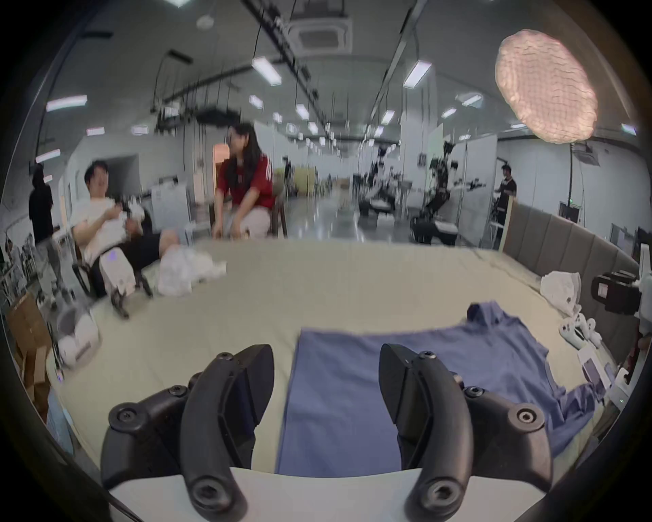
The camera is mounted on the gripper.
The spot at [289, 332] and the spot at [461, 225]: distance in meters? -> 3.58
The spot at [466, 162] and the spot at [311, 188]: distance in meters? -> 5.22
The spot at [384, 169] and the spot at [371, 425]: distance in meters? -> 4.16
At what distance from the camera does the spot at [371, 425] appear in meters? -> 0.22
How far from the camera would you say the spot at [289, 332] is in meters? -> 0.41
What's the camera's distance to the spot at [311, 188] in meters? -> 6.67
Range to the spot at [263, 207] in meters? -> 1.25
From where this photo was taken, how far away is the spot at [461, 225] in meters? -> 2.86
